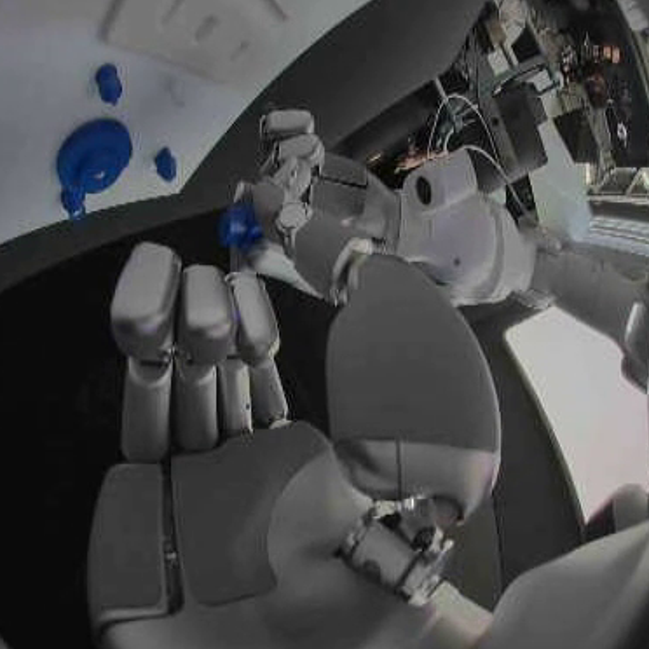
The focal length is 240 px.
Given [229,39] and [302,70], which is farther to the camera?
[302,70]

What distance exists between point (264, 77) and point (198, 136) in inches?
3.41

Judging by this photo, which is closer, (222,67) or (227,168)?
(222,67)

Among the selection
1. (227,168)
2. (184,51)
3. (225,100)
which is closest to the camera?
(184,51)

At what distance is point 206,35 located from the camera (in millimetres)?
86

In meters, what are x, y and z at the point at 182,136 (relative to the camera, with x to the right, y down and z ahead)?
(-0.137, -0.146, 0.172)

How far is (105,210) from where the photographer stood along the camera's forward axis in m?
0.174

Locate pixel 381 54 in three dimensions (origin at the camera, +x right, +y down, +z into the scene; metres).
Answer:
(0.093, -0.296, 0.239)

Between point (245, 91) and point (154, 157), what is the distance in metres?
0.106

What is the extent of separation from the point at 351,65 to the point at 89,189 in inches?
12.66

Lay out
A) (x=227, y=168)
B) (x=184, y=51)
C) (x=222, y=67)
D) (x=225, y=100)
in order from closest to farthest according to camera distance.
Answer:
1. (x=184, y=51)
2. (x=222, y=67)
3. (x=225, y=100)
4. (x=227, y=168)

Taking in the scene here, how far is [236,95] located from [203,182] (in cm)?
17.9

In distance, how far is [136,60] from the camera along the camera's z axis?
0.071m

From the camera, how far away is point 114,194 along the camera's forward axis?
162mm

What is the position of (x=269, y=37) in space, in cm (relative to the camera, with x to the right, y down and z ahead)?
(-3.6, -17.5, 12.1)

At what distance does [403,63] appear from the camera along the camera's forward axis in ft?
0.955

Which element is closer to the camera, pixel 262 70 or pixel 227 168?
pixel 262 70

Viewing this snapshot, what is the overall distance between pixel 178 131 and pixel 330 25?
0.164 meters

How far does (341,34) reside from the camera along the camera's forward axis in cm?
16.5

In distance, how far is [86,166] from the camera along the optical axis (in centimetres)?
9.0

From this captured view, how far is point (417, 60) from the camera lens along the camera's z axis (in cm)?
29.8

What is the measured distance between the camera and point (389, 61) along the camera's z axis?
268 mm

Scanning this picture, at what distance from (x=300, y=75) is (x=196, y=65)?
0.487ft
